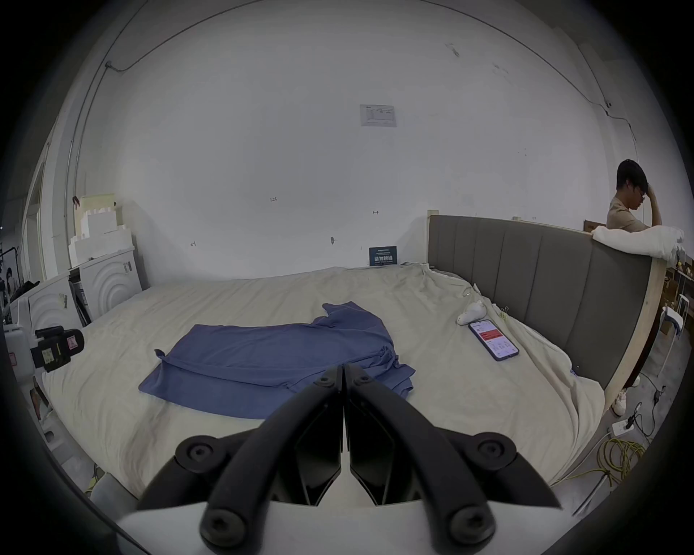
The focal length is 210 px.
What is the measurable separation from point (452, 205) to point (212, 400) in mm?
1502

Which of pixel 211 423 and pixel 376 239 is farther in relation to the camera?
pixel 376 239

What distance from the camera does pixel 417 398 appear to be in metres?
0.332

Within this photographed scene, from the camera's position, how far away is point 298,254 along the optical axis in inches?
48.61

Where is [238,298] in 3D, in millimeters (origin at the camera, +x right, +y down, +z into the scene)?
(-499, 94, 852)

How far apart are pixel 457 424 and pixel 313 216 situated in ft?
3.839

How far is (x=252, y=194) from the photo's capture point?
110.8 cm

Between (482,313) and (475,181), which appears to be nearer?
(482,313)

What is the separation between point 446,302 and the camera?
2.188 ft

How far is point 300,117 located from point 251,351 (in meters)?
1.270

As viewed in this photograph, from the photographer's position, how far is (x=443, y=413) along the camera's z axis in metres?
0.288

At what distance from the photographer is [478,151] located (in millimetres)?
1080

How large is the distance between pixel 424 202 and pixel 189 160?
162.2 cm

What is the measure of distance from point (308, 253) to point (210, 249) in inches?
26.99

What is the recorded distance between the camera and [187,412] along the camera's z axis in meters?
0.275

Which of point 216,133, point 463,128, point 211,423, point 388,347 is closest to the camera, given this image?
point 211,423

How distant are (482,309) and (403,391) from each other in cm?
38.1

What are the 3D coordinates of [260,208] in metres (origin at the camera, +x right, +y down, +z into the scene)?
(-0.529, -0.425, 1.137)

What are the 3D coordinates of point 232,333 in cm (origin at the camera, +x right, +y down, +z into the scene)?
(-35.5, 17.2, 56.1)

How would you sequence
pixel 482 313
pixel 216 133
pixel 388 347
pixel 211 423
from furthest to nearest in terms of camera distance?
pixel 216 133, pixel 482 313, pixel 388 347, pixel 211 423

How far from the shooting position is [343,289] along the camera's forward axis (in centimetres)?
87.8

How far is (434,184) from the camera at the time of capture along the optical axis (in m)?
1.150
